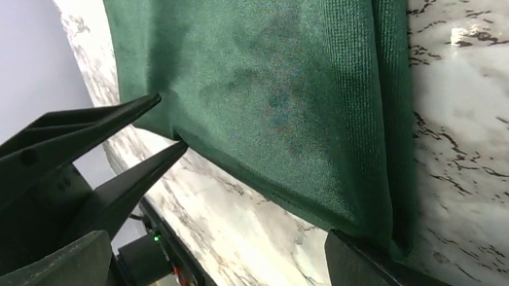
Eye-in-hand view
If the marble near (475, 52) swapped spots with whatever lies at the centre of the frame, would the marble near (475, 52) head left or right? left
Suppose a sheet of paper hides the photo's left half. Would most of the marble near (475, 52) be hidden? no
